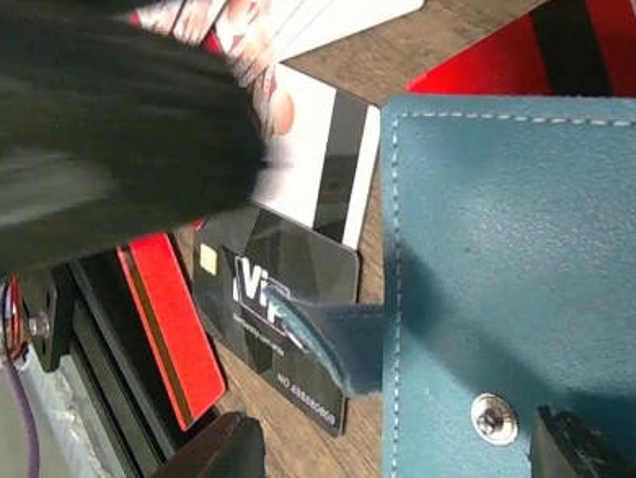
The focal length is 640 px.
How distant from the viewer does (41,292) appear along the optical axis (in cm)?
36.1

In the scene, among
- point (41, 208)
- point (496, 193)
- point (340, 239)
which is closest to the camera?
point (41, 208)

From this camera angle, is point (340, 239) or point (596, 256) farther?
point (340, 239)

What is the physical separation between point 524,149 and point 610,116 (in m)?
0.01

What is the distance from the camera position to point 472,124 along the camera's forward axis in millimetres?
92

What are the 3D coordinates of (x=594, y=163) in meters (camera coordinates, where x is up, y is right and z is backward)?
(0.010, 0.036, -0.080)

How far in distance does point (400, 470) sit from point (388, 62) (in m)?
0.09

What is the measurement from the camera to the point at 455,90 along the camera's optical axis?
0.13 meters

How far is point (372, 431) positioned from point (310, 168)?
70 millimetres

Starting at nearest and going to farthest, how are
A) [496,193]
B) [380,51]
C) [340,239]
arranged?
[496,193] → [380,51] → [340,239]

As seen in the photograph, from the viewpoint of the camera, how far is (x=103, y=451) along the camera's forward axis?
0.34 metres

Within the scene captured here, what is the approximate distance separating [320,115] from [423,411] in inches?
3.28

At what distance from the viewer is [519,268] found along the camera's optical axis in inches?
3.53

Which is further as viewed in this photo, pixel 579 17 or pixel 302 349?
pixel 302 349

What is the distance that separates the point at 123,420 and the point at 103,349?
3.5cm

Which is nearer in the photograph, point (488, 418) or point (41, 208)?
point (41, 208)

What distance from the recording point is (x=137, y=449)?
0.30 m

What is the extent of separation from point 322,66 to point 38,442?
1.146ft

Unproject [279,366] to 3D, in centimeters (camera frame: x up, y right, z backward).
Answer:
(-3.8, -1.1, -19.3)

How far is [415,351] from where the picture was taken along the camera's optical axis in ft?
0.35

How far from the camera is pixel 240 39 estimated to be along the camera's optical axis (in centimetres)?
18.3

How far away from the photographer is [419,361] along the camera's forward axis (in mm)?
105

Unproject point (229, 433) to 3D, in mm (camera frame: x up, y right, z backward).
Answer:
(-26, -12, -87)
